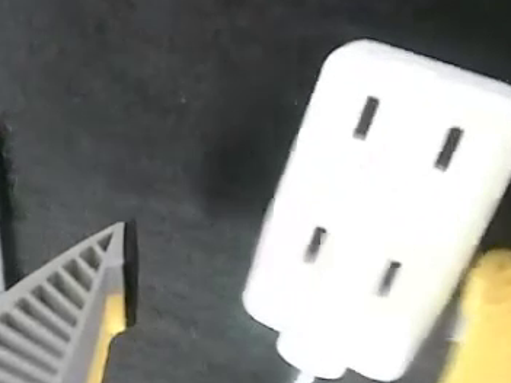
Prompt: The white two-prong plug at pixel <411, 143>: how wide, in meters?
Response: I'd estimate 0.034 m.

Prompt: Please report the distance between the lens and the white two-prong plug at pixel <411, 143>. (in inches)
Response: 4.4 in or so.

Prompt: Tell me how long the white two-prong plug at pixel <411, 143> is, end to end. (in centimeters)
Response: My estimate is 6.3 cm.

